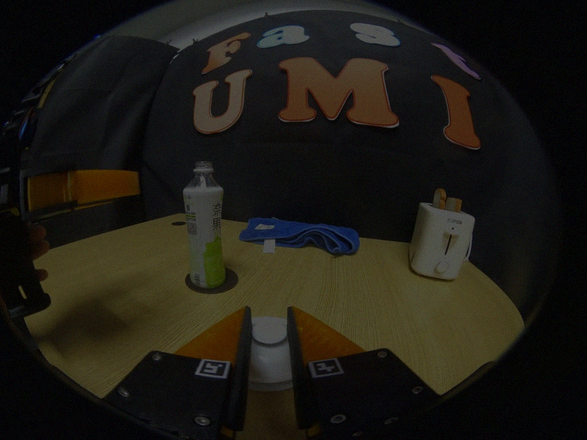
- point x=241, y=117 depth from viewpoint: 22.7 inches
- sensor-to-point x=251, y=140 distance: 23.3 inches
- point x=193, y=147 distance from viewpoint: 26.1 inches
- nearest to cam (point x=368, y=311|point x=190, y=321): point x=190, y=321
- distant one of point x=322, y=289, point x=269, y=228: point x=269, y=228
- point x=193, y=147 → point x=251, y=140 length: 10.8 inches
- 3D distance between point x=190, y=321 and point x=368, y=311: 9.7 inches
